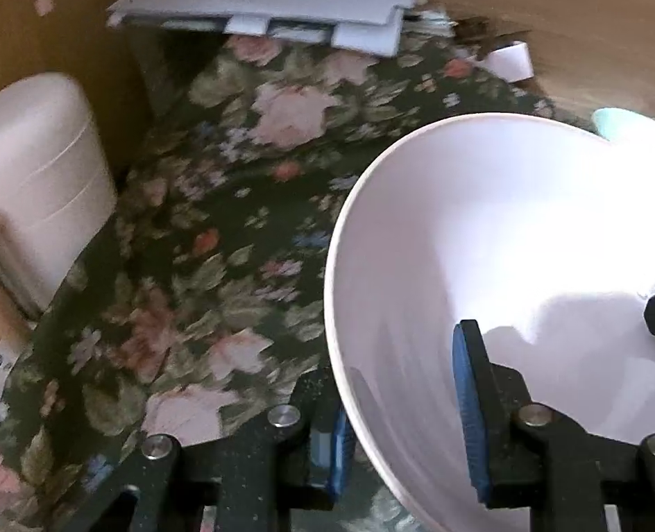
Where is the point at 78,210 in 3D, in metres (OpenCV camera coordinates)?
(-0.132, -0.025, 0.194)

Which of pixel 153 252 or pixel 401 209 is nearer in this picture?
pixel 401 209

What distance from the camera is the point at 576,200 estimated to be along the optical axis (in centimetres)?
14.5

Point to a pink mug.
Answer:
[37,175]

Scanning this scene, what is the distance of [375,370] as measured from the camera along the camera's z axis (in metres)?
0.093

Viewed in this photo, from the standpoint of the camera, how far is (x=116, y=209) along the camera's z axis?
228 mm

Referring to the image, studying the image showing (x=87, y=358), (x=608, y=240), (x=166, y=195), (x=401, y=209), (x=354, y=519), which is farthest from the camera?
(x=166, y=195)

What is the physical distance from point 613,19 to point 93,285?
50.2cm

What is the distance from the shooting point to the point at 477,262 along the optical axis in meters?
0.141

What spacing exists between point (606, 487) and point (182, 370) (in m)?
0.212

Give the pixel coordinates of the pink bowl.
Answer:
(523, 265)

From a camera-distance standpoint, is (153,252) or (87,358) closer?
(87,358)

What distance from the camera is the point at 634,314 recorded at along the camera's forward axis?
13.7 centimetres

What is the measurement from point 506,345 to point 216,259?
0.658ft

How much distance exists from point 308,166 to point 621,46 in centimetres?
35.8

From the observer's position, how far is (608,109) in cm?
37.5

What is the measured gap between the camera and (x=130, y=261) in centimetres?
24.4

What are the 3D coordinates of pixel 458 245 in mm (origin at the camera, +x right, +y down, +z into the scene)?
(44, -7, 138)

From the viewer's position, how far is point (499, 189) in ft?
0.465
